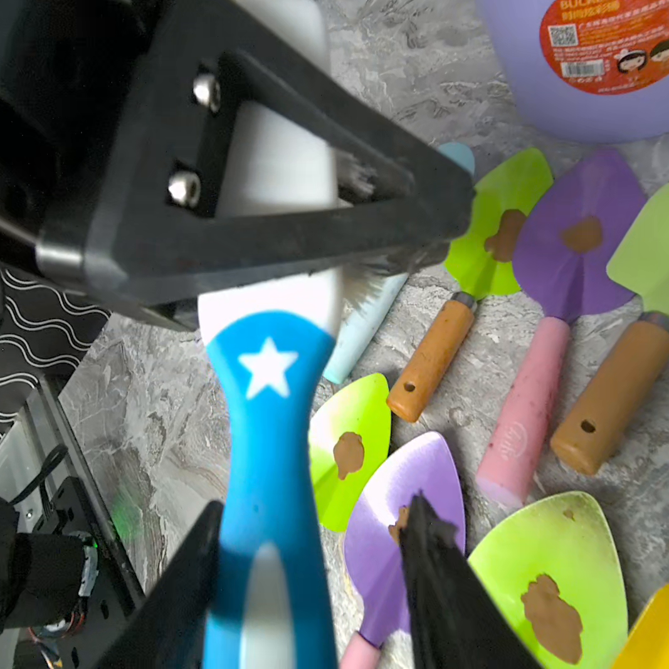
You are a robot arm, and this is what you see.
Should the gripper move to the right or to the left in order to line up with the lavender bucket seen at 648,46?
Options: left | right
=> right
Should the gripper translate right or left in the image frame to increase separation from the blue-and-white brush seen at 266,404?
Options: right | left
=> right
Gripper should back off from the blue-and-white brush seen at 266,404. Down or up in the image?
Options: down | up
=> down
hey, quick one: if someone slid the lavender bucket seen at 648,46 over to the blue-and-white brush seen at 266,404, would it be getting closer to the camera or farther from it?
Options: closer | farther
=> closer
